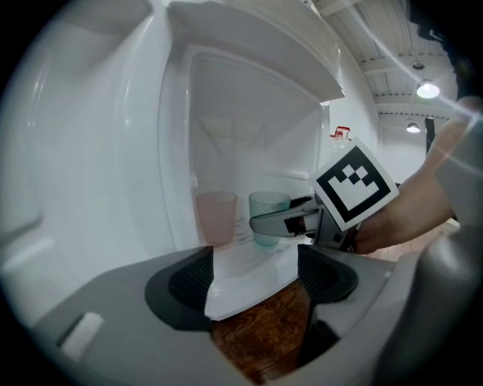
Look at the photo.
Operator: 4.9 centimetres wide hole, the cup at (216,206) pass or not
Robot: Nope.
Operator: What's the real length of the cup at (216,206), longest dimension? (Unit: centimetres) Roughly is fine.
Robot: 11
